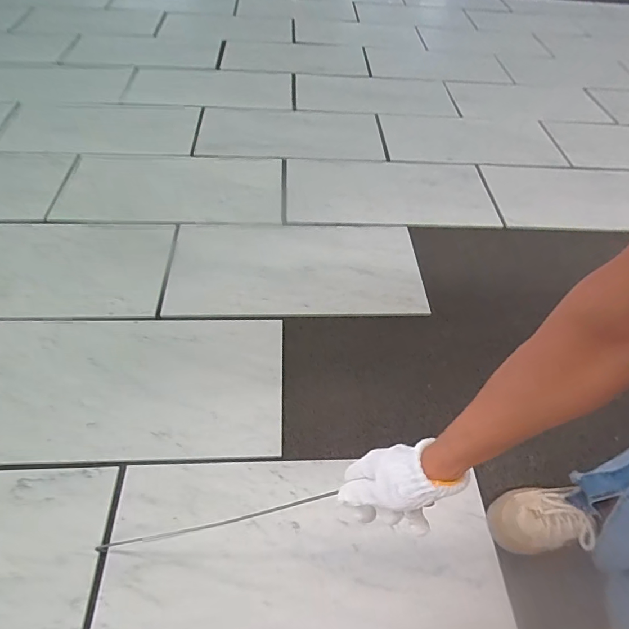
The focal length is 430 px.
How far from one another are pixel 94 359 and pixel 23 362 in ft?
0.465

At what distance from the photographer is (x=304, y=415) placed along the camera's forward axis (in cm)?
81.7

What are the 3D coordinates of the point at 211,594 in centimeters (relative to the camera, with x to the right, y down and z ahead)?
(-15.3, 41.8, 64.1)

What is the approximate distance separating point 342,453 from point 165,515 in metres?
0.310

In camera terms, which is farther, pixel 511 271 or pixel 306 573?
pixel 511 271

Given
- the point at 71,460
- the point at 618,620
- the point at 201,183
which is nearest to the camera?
the point at 618,620

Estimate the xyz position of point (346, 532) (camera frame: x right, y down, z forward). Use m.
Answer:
(0.051, 0.352, 0.694)

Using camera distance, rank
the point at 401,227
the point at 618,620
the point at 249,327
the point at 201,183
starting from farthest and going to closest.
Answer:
the point at 201,183
the point at 401,227
the point at 249,327
the point at 618,620

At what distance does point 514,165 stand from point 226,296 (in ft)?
3.271

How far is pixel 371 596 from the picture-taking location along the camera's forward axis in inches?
25.44

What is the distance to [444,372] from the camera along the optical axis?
831mm

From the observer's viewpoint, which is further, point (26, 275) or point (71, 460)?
point (26, 275)

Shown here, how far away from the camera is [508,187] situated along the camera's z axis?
133.3 cm

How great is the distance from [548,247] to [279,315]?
30.09 inches

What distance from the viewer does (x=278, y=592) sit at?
0.650 m

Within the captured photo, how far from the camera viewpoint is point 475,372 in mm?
810

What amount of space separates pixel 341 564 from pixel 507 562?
265 millimetres

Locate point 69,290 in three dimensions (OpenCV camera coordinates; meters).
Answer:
(-0.577, -0.058, 1.014)

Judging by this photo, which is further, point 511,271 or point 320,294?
point 511,271

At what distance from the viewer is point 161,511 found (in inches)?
27.72

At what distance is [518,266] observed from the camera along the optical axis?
1173 millimetres

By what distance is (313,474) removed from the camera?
0.746m

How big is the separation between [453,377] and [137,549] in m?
0.611
